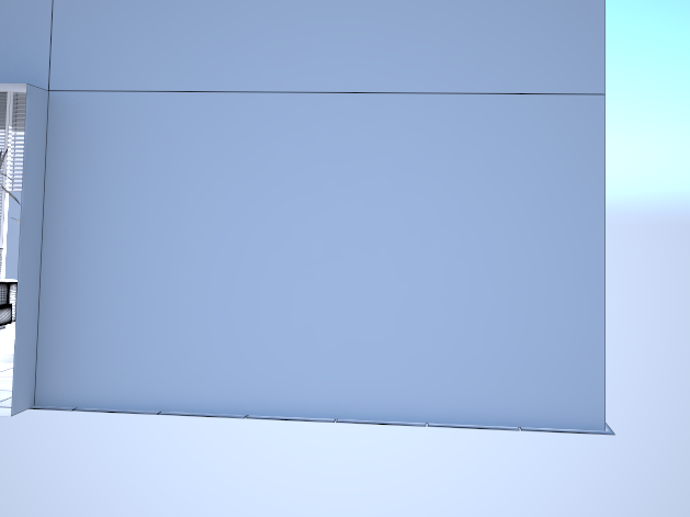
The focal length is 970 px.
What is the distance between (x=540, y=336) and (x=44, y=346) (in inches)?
135

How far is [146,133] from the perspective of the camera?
6774 mm

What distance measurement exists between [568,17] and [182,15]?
269 cm

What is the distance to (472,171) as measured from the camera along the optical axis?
258 inches

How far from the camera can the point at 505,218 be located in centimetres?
653

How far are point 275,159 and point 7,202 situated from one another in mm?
7937

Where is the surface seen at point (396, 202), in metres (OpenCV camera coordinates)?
(0.35, -0.38, 6.60)

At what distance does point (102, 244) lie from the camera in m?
6.83

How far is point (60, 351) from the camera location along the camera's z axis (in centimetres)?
688

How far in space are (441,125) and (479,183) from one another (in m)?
0.47

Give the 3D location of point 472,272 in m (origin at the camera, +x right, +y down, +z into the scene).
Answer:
(0.86, 0.09, 6.57)

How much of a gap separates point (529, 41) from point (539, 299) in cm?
174

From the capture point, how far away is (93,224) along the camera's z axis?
6.83m

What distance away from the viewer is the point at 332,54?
6.62 metres

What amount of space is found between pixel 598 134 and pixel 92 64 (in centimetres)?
357

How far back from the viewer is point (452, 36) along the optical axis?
257 inches

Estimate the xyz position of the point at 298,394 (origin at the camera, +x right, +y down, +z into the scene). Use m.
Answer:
(-0.31, 0.92, 6.72)

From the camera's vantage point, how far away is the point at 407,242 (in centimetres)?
661
